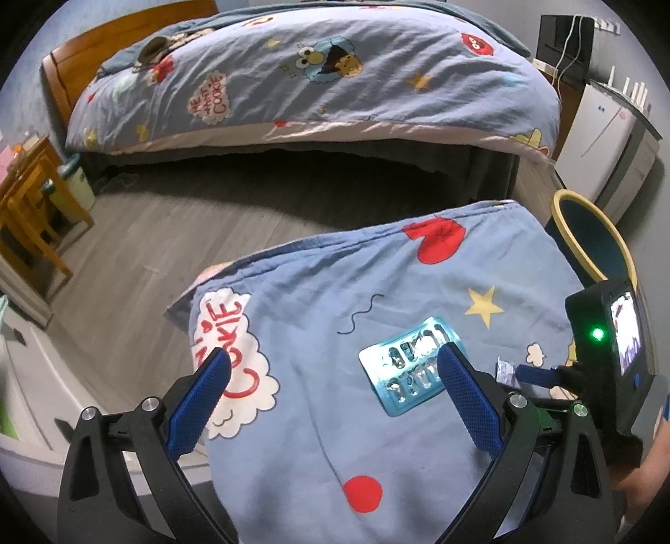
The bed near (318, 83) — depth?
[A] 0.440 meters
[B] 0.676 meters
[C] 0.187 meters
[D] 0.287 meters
[A] 0.440 meters
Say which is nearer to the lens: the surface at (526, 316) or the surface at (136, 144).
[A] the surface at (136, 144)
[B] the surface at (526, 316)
[B] the surface at (526, 316)
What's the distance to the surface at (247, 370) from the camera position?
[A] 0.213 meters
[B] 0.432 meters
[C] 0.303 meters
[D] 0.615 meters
[A] 0.213 meters
